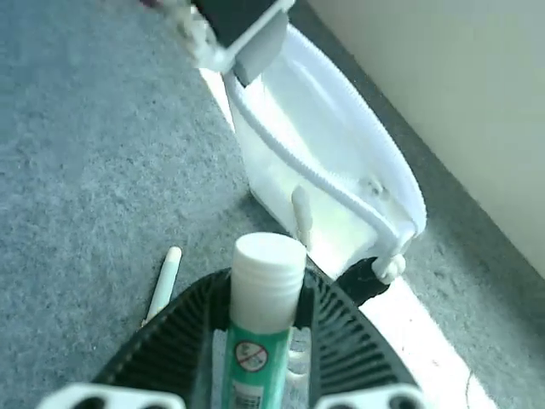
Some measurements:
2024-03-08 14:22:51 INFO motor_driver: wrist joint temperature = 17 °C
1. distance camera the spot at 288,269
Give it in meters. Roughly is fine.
0.11 m
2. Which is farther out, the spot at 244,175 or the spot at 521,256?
The spot at 521,256
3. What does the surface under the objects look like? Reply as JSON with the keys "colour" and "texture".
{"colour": "grey", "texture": "speckled"}
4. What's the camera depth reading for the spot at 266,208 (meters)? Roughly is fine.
0.36 m
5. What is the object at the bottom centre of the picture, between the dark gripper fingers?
It looks like a glue stick with a white cap and a green label.
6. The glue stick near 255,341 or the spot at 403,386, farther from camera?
The glue stick near 255,341
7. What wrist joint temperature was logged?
17 °C
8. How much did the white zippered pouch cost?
The photo doesn't show a price, so I can't tell what it cost.
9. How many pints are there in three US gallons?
24 pints
